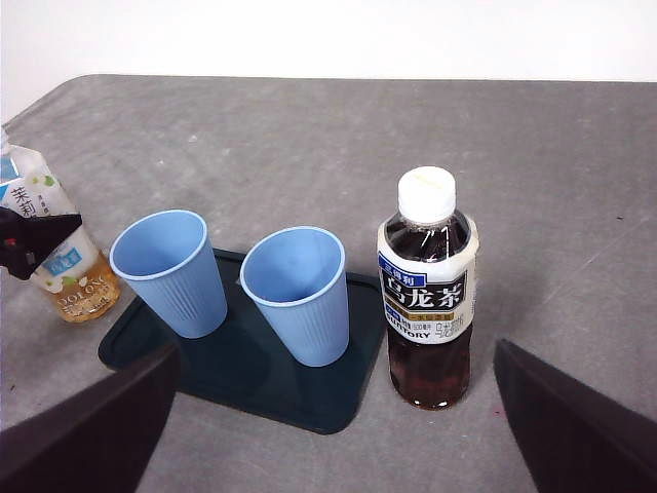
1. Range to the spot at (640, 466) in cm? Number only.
7.1
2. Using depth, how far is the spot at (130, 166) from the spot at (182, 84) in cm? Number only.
24.9
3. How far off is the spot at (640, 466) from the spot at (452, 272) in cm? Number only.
19.2
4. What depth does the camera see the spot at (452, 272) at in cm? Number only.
26.1
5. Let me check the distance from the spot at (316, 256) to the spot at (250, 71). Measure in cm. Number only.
56.3
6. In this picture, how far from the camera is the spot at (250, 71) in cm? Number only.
83.6
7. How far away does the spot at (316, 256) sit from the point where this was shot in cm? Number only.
39.5
